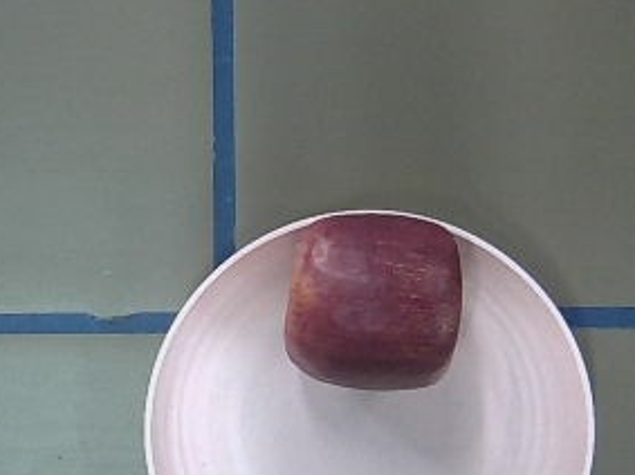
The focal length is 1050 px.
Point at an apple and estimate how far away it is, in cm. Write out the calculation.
Pixel: (375, 290)
Opposite edges: (373, 213), (373, 388)
Size in pixels = 388 - 213 = 175 px
True size: about 7.0 cm
Depth = focal length * true size / size in pixels = 1050 * 7.0 / 175 = 42.0 cm
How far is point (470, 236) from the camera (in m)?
0.447
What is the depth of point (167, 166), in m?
0.479
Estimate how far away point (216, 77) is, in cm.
47.5
